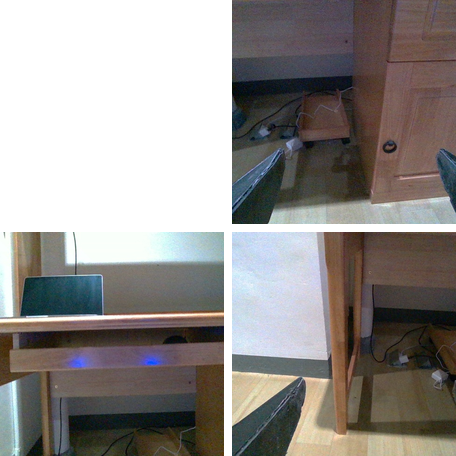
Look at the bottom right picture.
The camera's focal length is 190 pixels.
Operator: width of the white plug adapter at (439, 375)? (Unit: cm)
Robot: Probably around 6.7cm.
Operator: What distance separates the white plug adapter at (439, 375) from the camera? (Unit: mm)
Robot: It's roughly 924mm from the lens.
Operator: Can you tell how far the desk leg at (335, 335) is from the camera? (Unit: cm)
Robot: Maybe 43.8cm.
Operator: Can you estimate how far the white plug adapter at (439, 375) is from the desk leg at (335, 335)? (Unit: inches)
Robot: Best guess: 26.9in.
